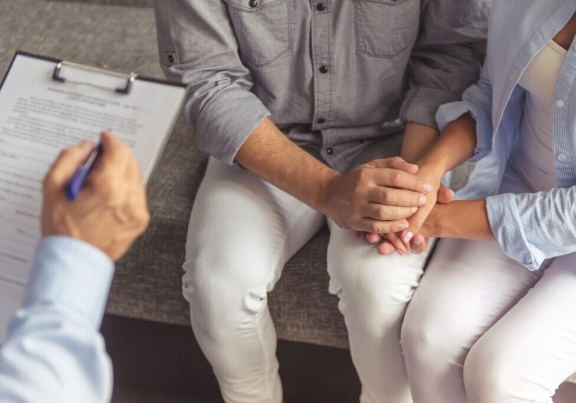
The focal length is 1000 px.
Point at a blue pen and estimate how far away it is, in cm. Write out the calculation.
Pixel: (82, 174)
Opposite edges: (68, 199), (101, 144)
Size in the image = sqrt((101 - 68)**2 + (199 - 144)**2) = 64 px
Actual size ~ 6.6 cm
Distance from the camera = focal length * actual size / size in the image = 1000 * 6.6 / 64 = 103.1 cm
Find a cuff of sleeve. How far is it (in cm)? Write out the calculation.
Pixel: (71, 277)
Opposite edges: (34, 259), (107, 296)
Size in the image = sqrt((107 - 34)**2 + (296 - 259)**2) = 82 px
Actual size ~ 8.4 cm
Distance from the camera = focal length * actual size / size in the image = 1000 * 8.4 / 82 = 102.4 cm
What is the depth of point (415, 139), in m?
1.52
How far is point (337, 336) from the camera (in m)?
1.54
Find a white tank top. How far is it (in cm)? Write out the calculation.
Pixel: (539, 120)
Opposite edges: (533, 189), (550, 41)
Size in the image = sqrt((550 - 533)**2 + (189 - 41)**2) = 149 px
Actual size ~ 21.2 cm
Distance from the camera = focal length * actual size / size in the image = 1000 * 21.2 / 149 = 142.3 cm
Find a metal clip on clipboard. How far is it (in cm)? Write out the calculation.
Pixel: (95, 69)
Opposite edges: (54, 68), (134, 81)
Size in the image = sqrt((134 - 54)**2 + (81 - 68)**2) = 81 px
Actual size ~ 10.8 cm
Distance from the camera = focal length * actual size / size in the image = 1000 * 10.8 / 81 = 133.3 cm
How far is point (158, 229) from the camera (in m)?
1.59
